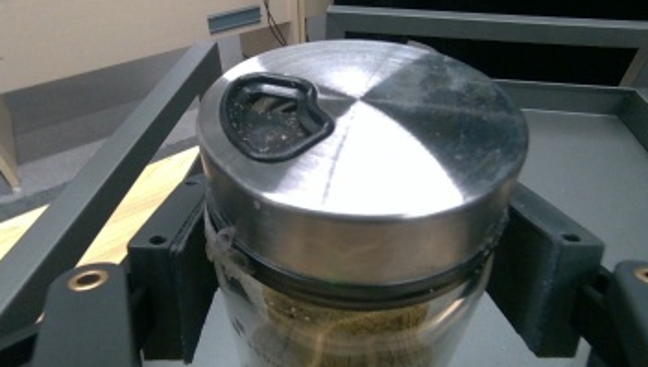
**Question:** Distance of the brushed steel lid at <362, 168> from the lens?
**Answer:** 0.060 m

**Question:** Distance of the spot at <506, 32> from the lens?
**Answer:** 0.228 m

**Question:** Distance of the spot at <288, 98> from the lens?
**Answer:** 0.072 m

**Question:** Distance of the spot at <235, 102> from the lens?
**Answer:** 0.070 m

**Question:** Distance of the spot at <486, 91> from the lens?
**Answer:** 0.077 m

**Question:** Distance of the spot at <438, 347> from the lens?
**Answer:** 0.075 m

